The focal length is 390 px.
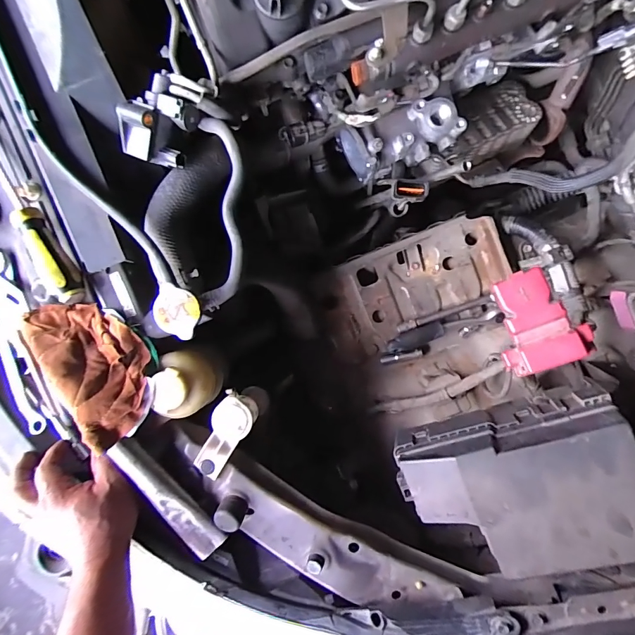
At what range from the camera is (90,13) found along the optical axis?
0.392 m

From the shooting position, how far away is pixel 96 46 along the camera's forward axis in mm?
388

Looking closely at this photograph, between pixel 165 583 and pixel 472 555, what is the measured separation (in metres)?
1.281

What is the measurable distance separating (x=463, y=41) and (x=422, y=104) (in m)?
0.088

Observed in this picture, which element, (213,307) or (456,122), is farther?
(456,122)

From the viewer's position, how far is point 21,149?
0.417 metres

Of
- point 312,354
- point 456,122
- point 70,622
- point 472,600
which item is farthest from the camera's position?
point 312,354

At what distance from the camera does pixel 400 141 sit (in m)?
0.507

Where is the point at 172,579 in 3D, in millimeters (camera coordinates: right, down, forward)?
(-504, 911, 1374)

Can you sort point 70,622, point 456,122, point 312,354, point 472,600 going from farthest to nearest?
point 312,354, point 456,122, point 472,600, point 70,622

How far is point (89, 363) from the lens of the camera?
1.319ft

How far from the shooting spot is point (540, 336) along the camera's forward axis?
1.275 feet

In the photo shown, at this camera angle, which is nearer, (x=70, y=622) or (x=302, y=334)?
(x=70, y=622)

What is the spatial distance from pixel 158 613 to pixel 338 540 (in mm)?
1310

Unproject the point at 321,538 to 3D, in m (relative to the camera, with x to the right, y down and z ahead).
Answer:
(0.004, 0.234, 0.417)

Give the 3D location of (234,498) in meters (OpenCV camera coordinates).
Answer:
(-0.088, 0.192, 0.418)

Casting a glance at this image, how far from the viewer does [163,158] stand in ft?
1.334

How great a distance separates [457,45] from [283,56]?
18.7 cm

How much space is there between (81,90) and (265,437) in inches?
17.87

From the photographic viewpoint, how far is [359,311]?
61.3 cm

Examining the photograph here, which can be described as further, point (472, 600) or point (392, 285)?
point (392, 285)

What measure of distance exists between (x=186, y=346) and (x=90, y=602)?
246 millimetres

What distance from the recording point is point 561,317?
0.384 m
